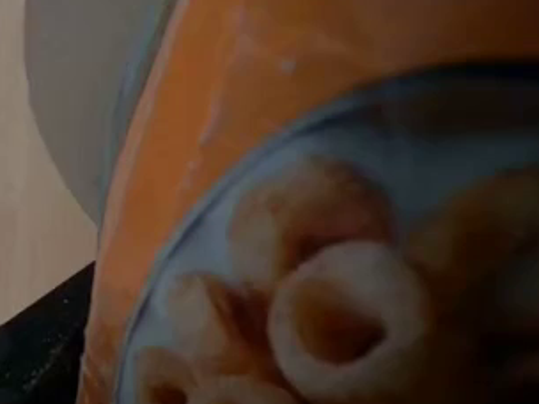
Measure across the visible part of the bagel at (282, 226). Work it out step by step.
Physical size ≈ 1.5 cm
Edges: (229, 250), (376, 187)
Size in the image = √((376 - 229)² + (250 - 187)²) = 160 px
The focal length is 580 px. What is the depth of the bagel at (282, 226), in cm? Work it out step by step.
Depth = focal length × physical size / size in the image = 580 × 1.5 / 160 = 5.4 cm
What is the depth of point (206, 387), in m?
0.057
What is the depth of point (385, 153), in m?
0.048
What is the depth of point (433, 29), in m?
0.046
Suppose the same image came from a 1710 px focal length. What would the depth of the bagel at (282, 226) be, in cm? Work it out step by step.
Depth = focal length × physical size / size in the image = 1710 × 1.5 / 160 = 16.0 cm
